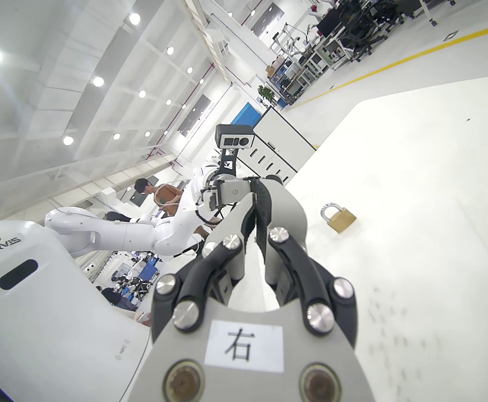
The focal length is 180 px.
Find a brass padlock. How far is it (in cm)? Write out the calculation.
Position in the image: (343, 218)
Opposite edges: (328, 225), (343, 207)
Apparent size = √((343 − 328)² + (225 − 207)²) = 23 px
Real size ≈ 4.2 cm
Distance from the camera = focal length × real size / apparent size = 180 × 4.2 / 23 = 32.9 cm
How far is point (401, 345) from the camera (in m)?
0.169
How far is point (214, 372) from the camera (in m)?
0.044
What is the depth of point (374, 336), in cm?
19.4
